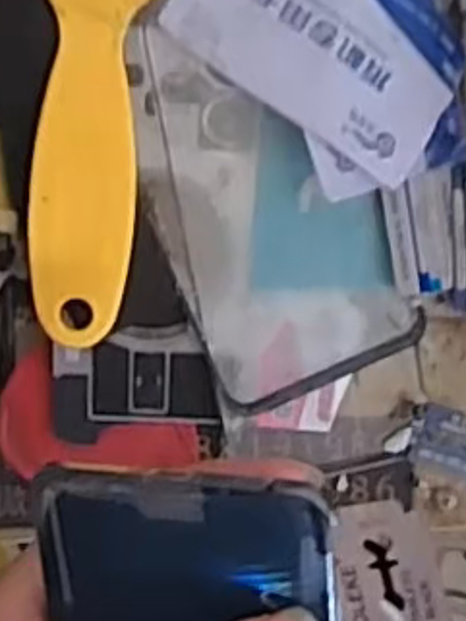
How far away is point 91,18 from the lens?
0.33m

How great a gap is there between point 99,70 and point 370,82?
0.08 meters

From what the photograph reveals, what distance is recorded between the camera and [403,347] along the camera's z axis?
35.7cm

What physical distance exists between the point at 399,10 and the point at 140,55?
0.08 meters

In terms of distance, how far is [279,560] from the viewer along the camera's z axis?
0.707ft

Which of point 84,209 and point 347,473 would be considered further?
point 347,473

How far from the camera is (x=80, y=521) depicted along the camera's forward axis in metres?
0.23

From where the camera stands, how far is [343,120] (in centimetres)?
32.5

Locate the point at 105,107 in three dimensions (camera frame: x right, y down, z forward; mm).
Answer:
(-37, -59, 329)

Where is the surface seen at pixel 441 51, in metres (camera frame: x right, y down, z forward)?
(0.063, -0.077, 0.334)

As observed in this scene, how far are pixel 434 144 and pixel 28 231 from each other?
0.13m

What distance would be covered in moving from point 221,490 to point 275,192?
151mm

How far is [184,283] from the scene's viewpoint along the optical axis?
34.5 cm

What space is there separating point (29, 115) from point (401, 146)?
110mm

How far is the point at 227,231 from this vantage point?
0.35 meters

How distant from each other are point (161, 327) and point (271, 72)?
0.288 feet

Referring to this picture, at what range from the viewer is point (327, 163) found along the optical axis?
32.7cm

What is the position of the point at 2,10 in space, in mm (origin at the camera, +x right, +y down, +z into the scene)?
(-64, -83, 318)

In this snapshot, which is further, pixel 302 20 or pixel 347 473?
pixel 347 473

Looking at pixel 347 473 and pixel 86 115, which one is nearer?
pixel 86 115

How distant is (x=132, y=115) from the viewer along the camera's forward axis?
33.5 centimetres
